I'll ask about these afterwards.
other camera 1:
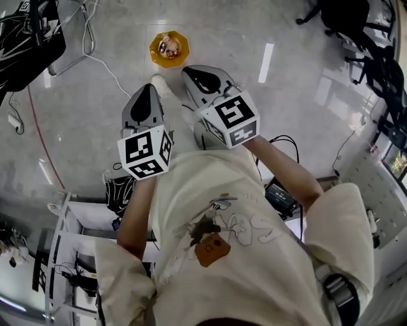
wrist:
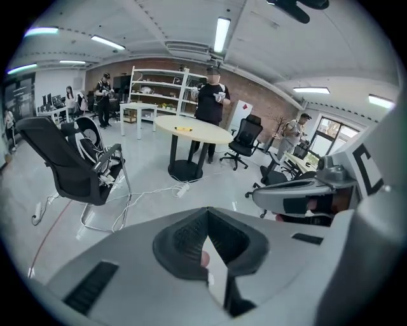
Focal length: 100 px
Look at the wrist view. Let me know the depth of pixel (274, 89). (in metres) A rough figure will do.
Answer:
The distance between the lens and pixel (274, 89) is 2.6 metres.
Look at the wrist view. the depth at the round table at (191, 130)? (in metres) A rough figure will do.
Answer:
The picture puts the round table at (191, 130) at a depth of 0.9 metres.
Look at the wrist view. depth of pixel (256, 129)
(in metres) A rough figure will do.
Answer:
By my estimate, pixel (256, 129) is 1.9 metres from the camera.
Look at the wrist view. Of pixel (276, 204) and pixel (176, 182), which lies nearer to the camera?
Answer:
Of pixel (276, 204) and pixel (176, 182), the one in front from the camera's view is pixel (276, 204).
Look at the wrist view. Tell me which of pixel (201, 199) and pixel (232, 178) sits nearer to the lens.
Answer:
From the camera's viewpoint, the closer of pixel (201, 199) and pixel (232, 178) is pixel (201, 199).
